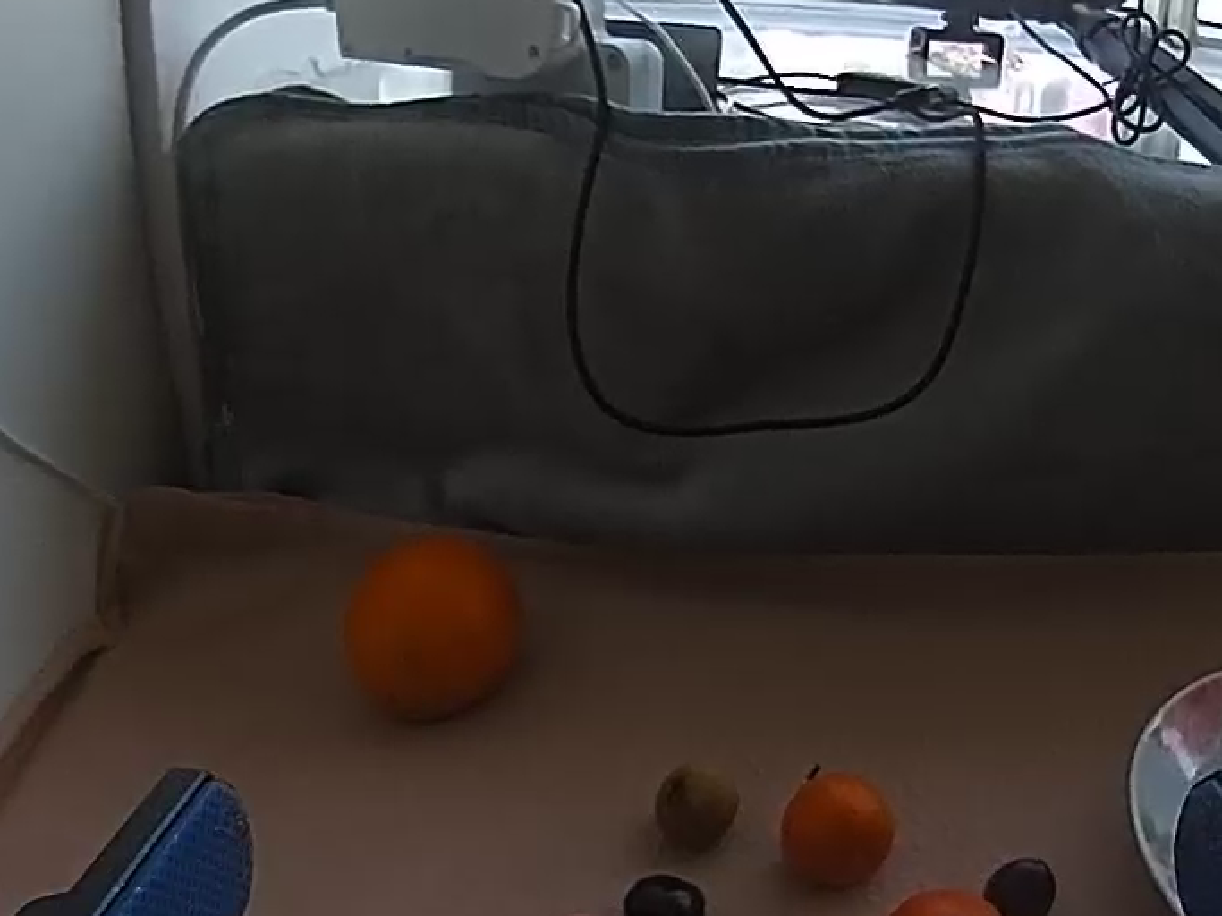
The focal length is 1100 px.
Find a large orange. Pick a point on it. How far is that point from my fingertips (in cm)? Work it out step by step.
Where the fingertips would meet: at (714, 744), depth: about 13.1 cm
Large orange: at (433, 612), depth: about 38.8 cm
Forward = object depth - fingertip depth = 38.8 - 13.1 = 25.7 cm
Right of the fingertips: about -10.2 cm
Down from the fingertips: about 2.2 cm
Distance = sqrt(forward^2 + right^2 + down^2) = sqrt(25.7^2 + (-10.2)^2 + 2.2^2) = 27.7 cm
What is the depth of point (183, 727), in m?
0.379
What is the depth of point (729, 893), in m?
0.335
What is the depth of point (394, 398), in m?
0.472
